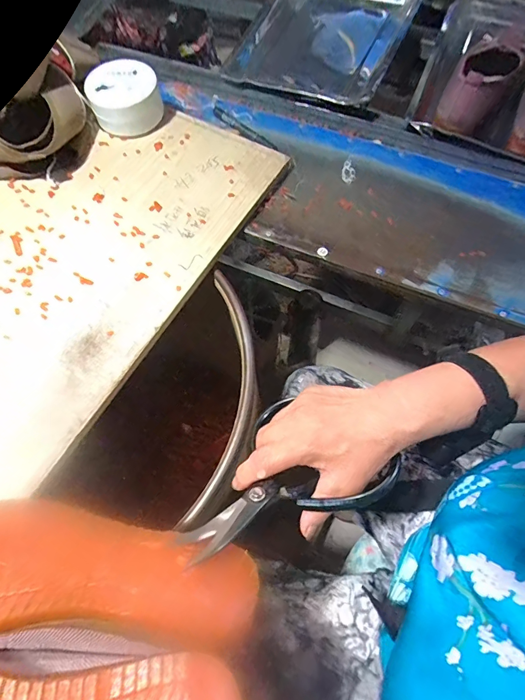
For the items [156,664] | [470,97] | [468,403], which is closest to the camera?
[156,664]

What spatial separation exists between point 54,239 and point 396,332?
2.770 feet

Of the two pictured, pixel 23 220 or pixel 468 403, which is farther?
pixel 23 220

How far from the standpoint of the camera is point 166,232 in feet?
1.685

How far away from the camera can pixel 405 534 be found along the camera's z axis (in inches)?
16.29

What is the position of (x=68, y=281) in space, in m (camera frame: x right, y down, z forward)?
(-0.242, -0.086, 0.477)

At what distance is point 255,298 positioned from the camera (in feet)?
3.702

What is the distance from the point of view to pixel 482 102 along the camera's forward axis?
0.616 m

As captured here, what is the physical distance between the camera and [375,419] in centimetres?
29.0

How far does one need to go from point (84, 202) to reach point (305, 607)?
57.1 cm

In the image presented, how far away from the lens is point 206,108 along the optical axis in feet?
2.146

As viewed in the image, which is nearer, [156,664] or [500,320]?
[156,664]

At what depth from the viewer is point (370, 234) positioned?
21.34 inches

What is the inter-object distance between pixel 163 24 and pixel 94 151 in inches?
42.59

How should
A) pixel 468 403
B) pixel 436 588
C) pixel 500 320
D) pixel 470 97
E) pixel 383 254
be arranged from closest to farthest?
pixel 436 588, pixel 468 403, pixel 500 320, pixel 383 254, pixel 470 97

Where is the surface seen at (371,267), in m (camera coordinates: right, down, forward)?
(0.147, -0.111, 0.515)

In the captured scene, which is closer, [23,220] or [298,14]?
[23,220]

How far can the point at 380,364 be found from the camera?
43.90 inches

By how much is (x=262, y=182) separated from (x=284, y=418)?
1.290 feet

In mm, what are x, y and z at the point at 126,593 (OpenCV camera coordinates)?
(-82, 146, 229)

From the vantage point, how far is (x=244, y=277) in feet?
3.682

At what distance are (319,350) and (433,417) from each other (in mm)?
861

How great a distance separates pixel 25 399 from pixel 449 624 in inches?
17.29
